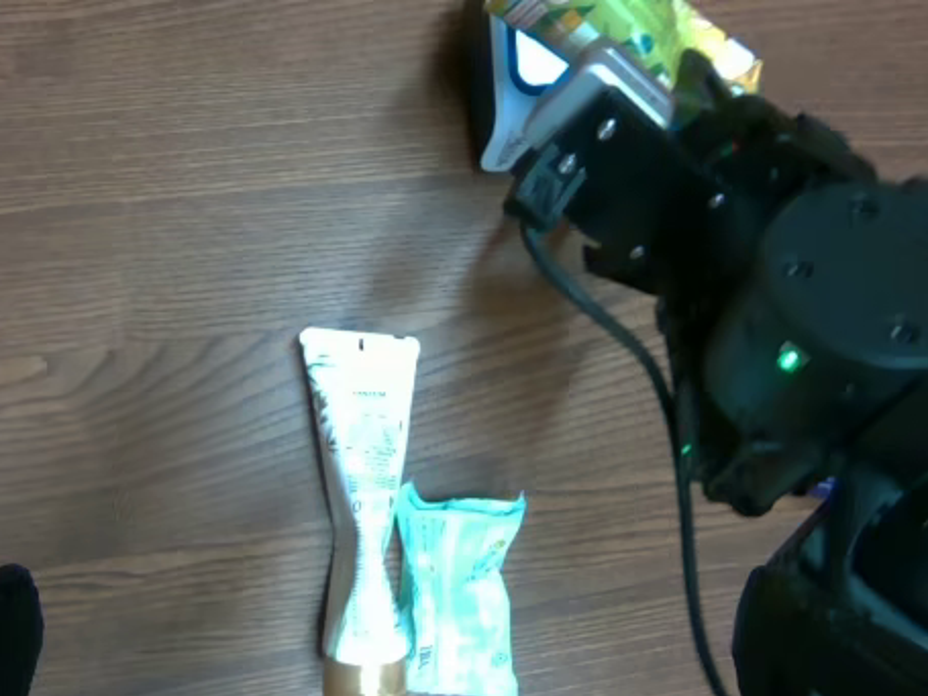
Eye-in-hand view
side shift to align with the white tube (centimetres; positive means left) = 0.9
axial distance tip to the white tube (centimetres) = 28.1
